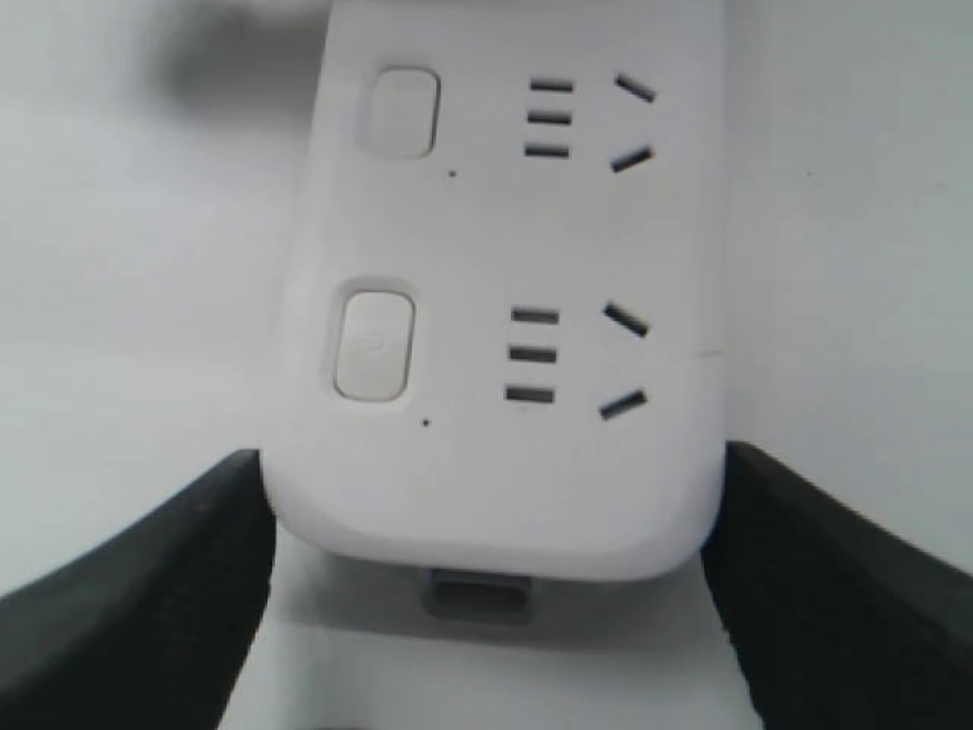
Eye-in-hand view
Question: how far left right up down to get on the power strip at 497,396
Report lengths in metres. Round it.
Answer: That's 0.00 m right and 0.03 m up.

